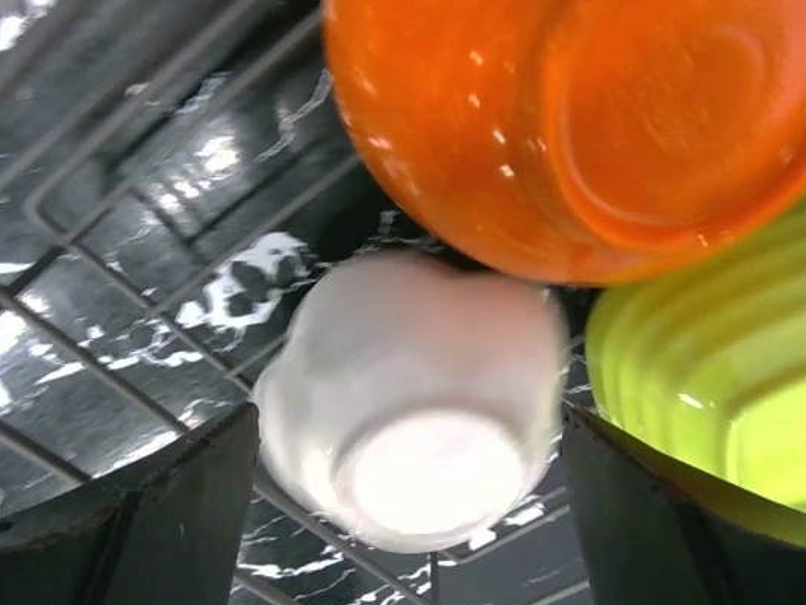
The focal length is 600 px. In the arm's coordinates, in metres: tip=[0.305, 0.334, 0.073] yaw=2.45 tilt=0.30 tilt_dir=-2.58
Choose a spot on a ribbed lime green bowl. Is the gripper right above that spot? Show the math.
Ribbed lime green bowl: pixel (743, 363)
Spot straight below the gripper: (403, 417)
Error right in the image ≈ 0.086 m
Error up in the image ≈ 0.010 m
Image right, in the arm's axes = (cos(yaw), sin(yaw)) = (cos(2.45), sin(2.45)) = (-0.770, 0.638)
Image up, in the arm's axes = (-sin(yaw), cos(yaw)) = (-0.638, -0.770)
Move = error right · image right + error up · image up = 0.086 · (-0.770, 0.638) + 0.010 · (-0.638, -0.770) = (-0.073, 0.047) m
New position = tip + move = (0.305, 0.334) + (-0.073, 0.047) = (0.232, 0.381) m
Distance to move = √((-0.073)² + 0.047²) = 0.087 m
Lined up (within 0.02 m)? 0.087 ≥ 0.02, so no
